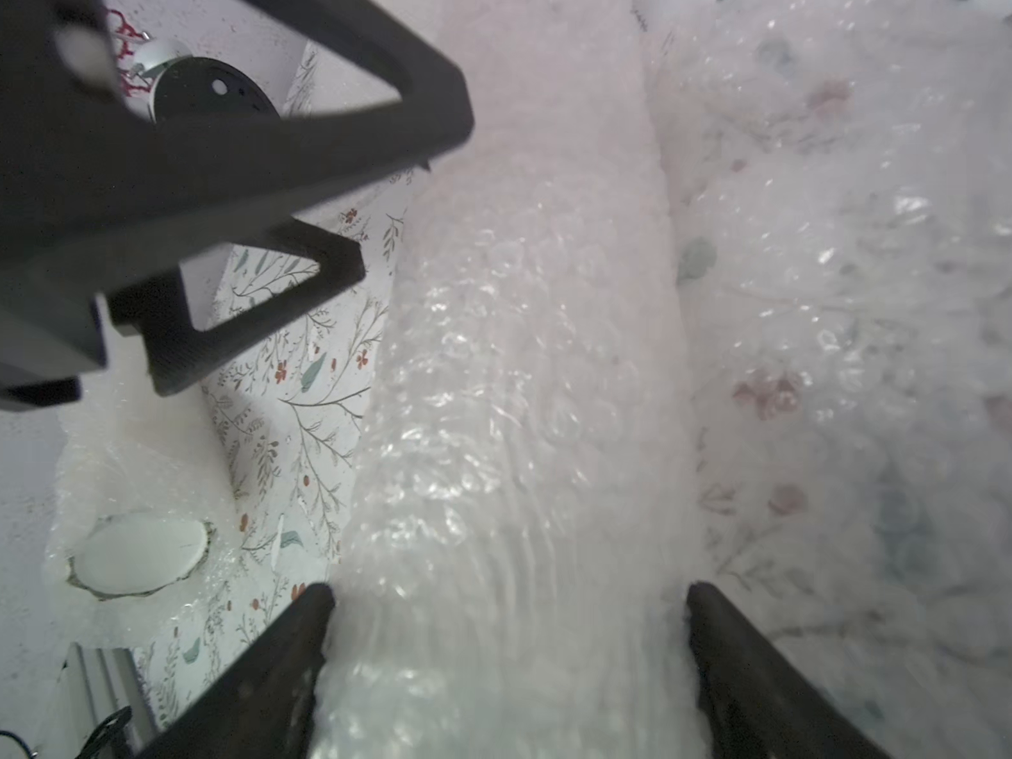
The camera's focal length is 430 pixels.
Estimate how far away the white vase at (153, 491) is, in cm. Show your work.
True span ~ 11.7 cm
Endpoints: (56, 482), (232, 499)
Apparent span = sqrt((232 - 56)**2 + (499 - 482)**2) = 177 px
Distance = focal length * true span / apparent span = 430 * 11.7 / 177 = 28.4 cm
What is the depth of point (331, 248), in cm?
16.1
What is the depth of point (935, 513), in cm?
10.1
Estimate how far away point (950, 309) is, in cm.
10.9
